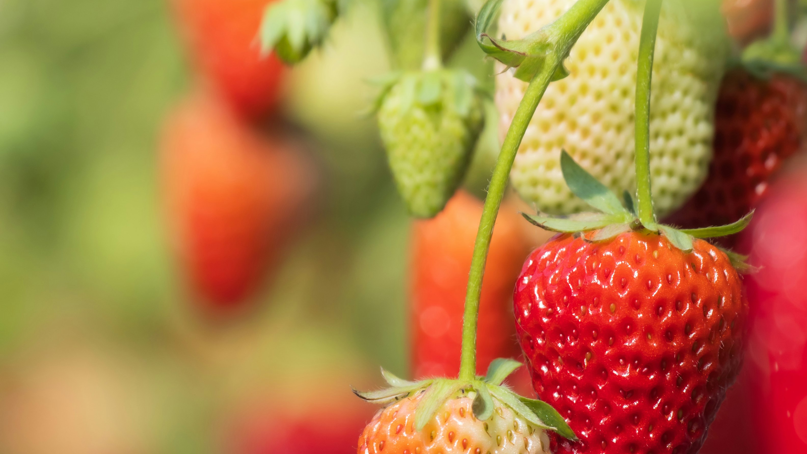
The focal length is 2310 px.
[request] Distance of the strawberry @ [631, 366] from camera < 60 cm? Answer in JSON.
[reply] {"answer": true}
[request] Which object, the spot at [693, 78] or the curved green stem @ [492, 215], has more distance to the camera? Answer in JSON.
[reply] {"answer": "spot at [693, 78]"}
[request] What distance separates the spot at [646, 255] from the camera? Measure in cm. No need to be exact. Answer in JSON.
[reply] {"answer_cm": 34}
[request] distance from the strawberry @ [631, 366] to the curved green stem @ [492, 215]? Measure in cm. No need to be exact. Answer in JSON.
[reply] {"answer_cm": 6}
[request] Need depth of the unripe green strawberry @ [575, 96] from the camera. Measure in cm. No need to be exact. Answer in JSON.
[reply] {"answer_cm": 34}
